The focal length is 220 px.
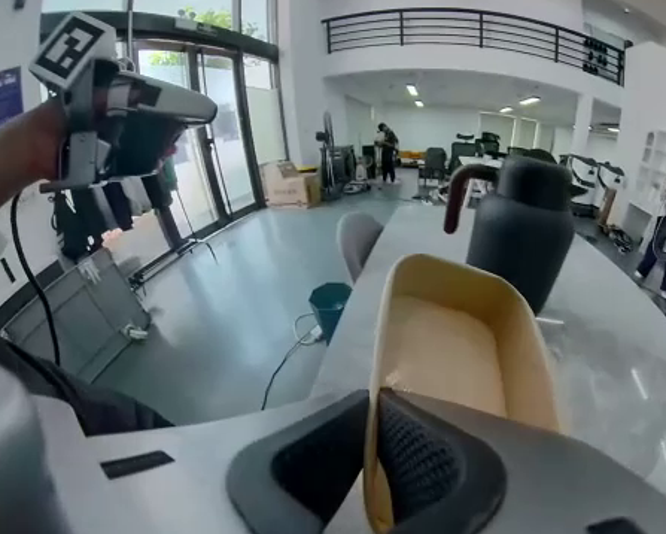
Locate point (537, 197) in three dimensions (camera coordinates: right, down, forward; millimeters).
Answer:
(213, -79, 175)

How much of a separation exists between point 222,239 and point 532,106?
7.993m

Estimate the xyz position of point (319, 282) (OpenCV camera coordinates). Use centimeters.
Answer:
(-10.1, 11.6, 167.6)

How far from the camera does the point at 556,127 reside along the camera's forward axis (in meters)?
4.941

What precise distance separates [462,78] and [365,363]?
18.436 ft

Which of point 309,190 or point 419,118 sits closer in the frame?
point 309,190

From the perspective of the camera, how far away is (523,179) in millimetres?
183

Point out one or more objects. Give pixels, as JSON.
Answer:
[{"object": "blue sign", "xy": [0, 97]}]

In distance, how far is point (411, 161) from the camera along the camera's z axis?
7562 millimetres

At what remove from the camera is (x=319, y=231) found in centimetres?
255.2

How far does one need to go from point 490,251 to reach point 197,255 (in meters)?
2.778

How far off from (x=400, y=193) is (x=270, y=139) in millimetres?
2460

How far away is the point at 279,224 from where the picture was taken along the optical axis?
2.928 meters

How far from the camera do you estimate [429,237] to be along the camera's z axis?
51.0 centimetres

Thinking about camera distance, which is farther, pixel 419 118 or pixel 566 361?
pixel 419 118

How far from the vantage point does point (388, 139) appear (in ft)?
16.444

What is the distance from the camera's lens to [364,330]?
0.961 ft

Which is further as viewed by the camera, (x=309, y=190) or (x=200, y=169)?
(x=309, y=190)
